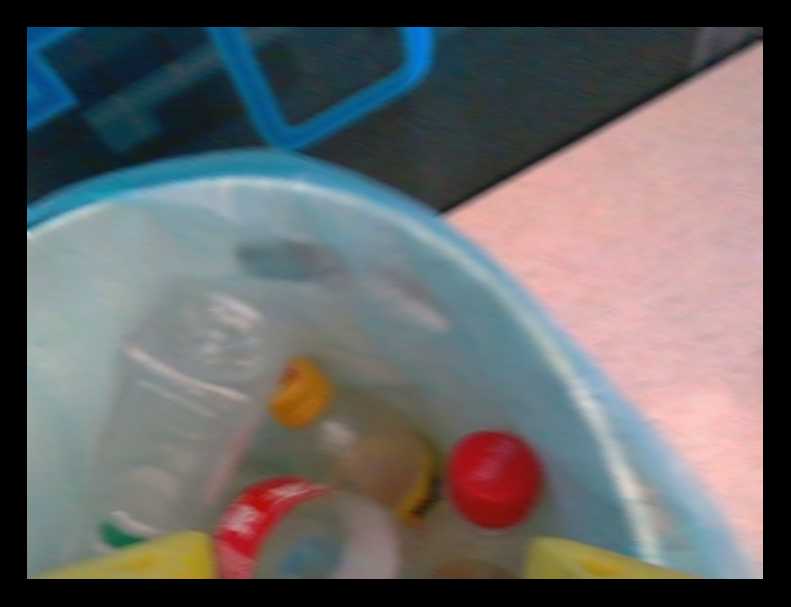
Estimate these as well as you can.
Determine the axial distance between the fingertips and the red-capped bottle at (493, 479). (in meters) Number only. 0.074
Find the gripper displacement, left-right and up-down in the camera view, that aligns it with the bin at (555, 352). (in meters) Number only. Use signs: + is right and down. +0.042, -0.016
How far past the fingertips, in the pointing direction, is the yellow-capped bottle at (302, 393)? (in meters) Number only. 0.154
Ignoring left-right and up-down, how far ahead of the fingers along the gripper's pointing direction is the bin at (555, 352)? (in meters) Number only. 0.047
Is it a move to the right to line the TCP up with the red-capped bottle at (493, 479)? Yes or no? yes
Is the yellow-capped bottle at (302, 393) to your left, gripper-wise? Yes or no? yes
